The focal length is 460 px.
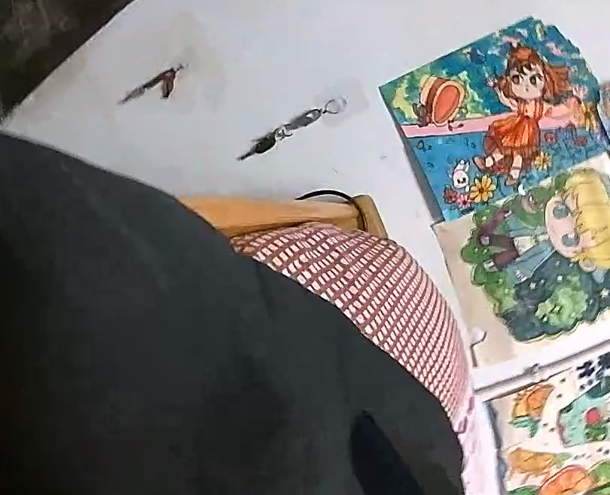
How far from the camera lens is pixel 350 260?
12.55 inches

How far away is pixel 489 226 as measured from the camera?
0.681 m

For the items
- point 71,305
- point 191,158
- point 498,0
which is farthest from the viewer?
point 191,158

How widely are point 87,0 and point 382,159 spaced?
0.663 m

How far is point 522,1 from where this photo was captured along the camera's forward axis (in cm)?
61.4

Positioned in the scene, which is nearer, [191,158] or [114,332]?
[114,332]

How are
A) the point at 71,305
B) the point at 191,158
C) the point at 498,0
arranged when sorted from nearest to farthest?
the point at 71,305 < the point at 498,0 < the point at 191,158

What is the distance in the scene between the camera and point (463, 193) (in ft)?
2.249

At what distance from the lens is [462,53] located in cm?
65.6

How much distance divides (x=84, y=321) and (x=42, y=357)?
0.013 m

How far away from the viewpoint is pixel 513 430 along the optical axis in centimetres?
70.2

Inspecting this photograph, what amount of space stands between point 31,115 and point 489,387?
1049 millimetres

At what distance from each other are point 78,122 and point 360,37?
56.8 centimetres

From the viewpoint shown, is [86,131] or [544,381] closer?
[544,381]

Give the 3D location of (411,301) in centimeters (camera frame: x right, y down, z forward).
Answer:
(8.5, 4.0, 36.1)

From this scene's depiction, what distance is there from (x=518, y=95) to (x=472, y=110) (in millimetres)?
82

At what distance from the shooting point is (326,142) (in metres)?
0.728

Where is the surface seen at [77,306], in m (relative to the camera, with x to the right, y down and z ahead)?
(-0.051, 0.013, 0.096)

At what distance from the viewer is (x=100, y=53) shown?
2.646 feet

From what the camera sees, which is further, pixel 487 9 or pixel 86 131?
pixel 86 131

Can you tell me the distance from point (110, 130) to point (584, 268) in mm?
870

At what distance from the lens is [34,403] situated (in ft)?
0.285

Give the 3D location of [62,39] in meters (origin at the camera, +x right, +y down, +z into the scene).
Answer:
(-0.477, -0.455, 0.820)
